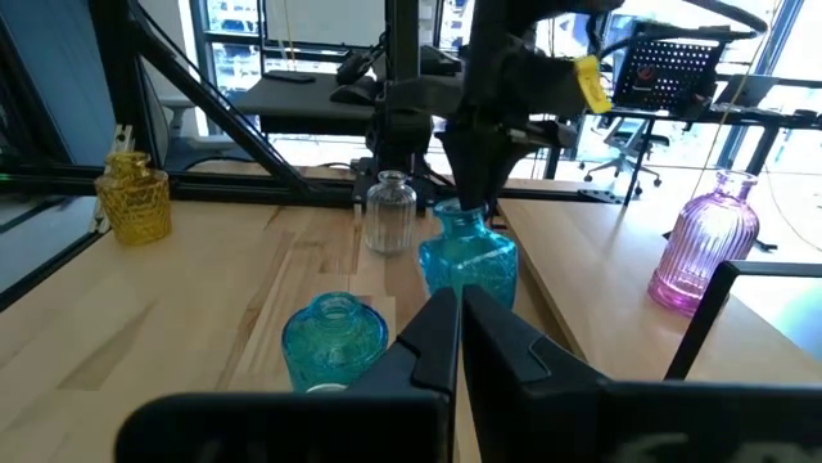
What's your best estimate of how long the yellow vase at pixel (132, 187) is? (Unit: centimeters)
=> 10.8 cm
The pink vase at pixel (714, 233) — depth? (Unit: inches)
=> 13.9 in
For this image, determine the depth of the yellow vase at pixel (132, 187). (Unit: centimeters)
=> 47.8 cm
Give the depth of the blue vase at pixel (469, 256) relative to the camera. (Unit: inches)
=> 13.5 in
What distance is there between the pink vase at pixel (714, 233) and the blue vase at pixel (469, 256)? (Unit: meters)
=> 0.214 m
